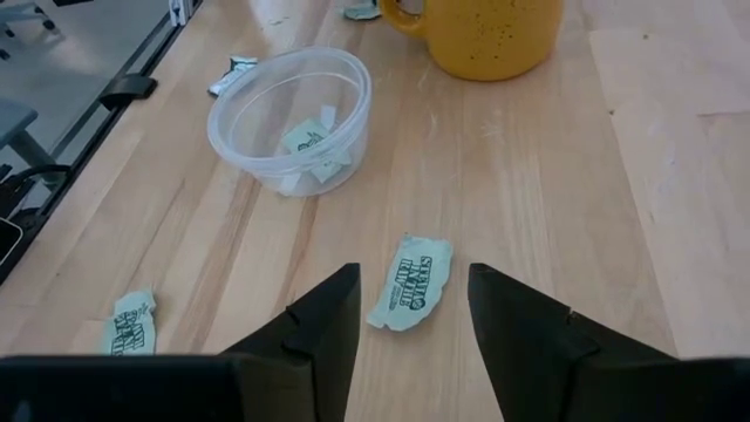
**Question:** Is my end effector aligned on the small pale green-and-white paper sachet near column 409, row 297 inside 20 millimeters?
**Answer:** no

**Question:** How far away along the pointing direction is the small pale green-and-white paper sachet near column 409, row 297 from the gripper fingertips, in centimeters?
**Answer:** 7.7

